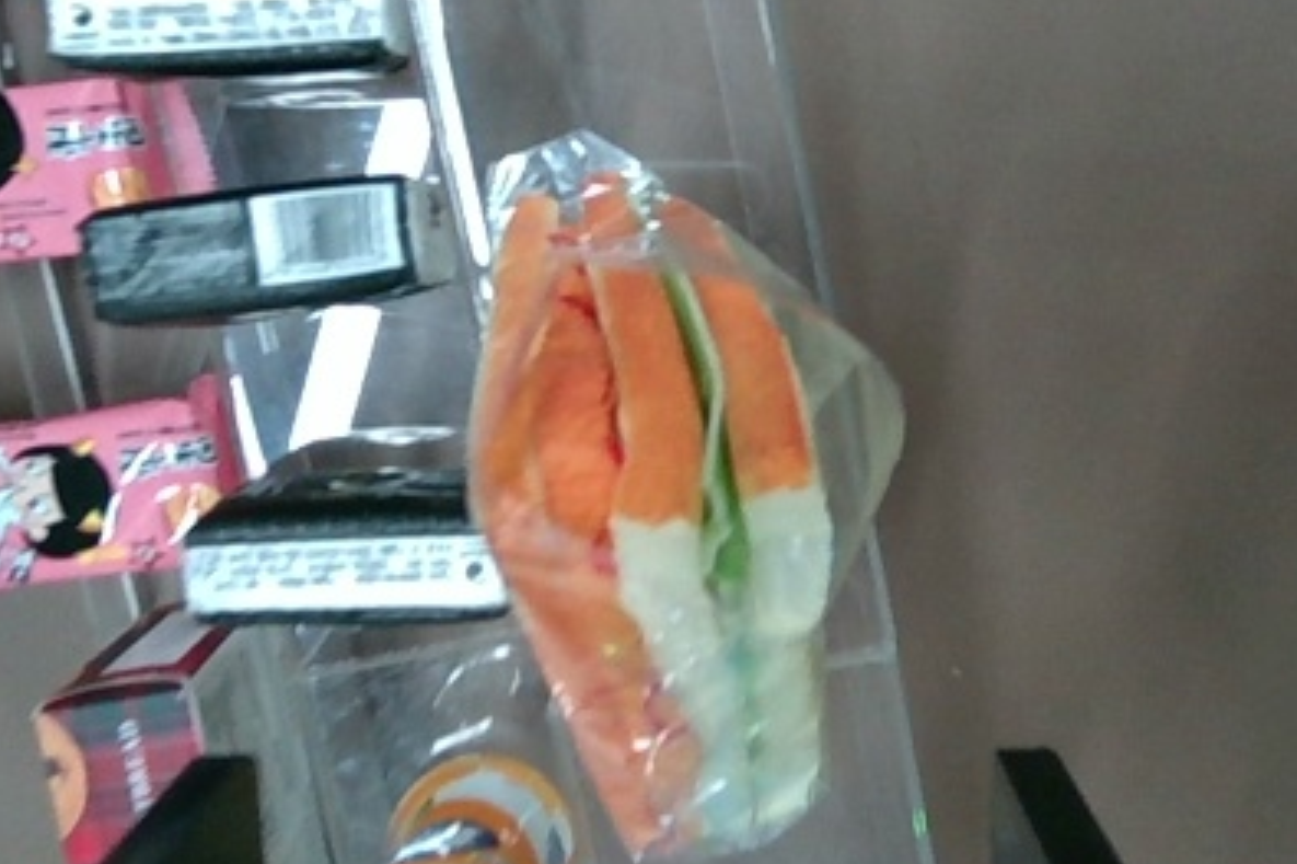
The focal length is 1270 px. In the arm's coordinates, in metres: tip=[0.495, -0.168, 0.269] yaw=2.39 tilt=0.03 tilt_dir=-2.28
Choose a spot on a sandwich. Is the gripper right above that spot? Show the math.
Sandwich: pixel (655, 543)
Where the gripper would land: (658, 639)
Gap right in the picture ~ 0.001 m
Gap up in the picture ~ 0.020 m
Picture right, in the arm's axes = (cos(yaw), sin(yaw)) = (cos(2.39), sin(2.39)) = (-0.731, 0.683)
Picture up, in the arm's axes = (-sin(yaw), cos(yaw)) = (-0.683, -0.731)
Move = gap right * picture right + gap up * picture up = 0.001 * (-0.731, 0.683) + 0.020 * (-0.683, -0.731) = (-0.014, -0.014) m
Goal = tip + move = (0.495, -0.168) + (-0.014, -0.014) = (0.481, -0.182) m
Distance to move = sqrt((-0.014)**2 + (-0.014)**2) = 0.01980 m
Lined up (within 0.02 m)? 0.01980 < 0.02, so yes
